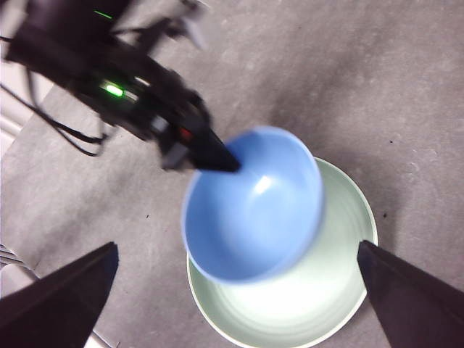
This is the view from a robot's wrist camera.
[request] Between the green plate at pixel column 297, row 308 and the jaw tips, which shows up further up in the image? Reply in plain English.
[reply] In the image, the jaw tips appear further up.
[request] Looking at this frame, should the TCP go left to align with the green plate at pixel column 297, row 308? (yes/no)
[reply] no
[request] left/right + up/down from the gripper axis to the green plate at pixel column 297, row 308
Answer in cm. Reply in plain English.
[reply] The sideways and vertical offset from the gripper's axis to the green plate at pixel column 297, row 308 is 5.6 centimeters right and 16.2 centimeters down.
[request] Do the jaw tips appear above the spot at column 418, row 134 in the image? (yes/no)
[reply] No.
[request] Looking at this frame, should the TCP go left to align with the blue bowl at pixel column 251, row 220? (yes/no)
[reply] no
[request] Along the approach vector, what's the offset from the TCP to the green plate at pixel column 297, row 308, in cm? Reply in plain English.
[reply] The approach depth from the fingertips to the green plate at pixel column 297, row 308 is about 14.0 centimeters.
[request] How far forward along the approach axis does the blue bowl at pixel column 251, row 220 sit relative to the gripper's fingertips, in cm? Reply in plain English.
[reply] Projected onto the approach axis, the distance from the fingertips to the blue bowl at pixel column 251, row 220 comes to 18.5 centimeters.
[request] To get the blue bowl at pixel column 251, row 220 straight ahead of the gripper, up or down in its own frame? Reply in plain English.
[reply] In the gripper frame, pointing straight at the blue bowl at pixel column 251, row 220 requires the gripper to move down.
